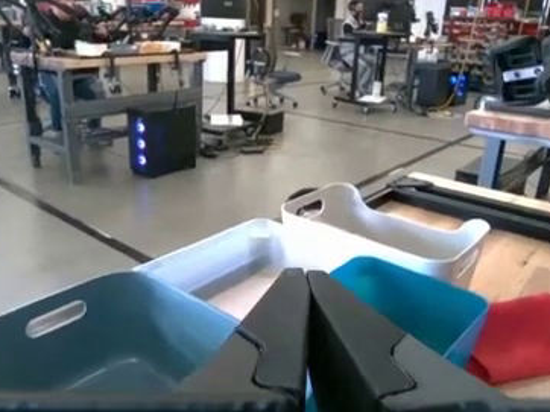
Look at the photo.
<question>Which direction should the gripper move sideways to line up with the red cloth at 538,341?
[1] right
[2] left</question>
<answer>[1] right</answer>
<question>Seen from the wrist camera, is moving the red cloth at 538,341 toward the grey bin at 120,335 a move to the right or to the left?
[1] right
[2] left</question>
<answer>[2] left</answer>
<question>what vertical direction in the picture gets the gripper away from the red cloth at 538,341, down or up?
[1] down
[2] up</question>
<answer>[2] up</answer>
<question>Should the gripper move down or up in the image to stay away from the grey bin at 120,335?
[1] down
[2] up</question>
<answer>[2] up</answer>
